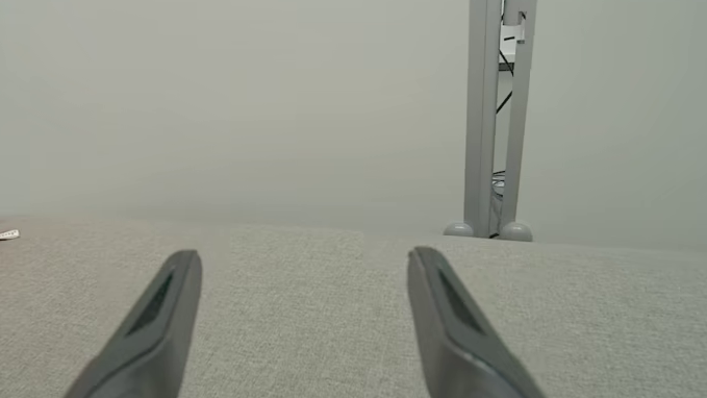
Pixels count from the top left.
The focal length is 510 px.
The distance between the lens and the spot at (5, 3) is 73 centimeters.
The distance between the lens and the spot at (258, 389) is 25 centimeters.
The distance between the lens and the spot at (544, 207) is 68 centimeters.
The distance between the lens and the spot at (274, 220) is 77 centimeters.
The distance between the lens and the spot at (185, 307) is 9 centimeters.
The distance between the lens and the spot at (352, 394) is 24 centimeters.
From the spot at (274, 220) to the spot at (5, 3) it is 53 centimeters.
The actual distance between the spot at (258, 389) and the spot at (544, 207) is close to 52 centimeters.
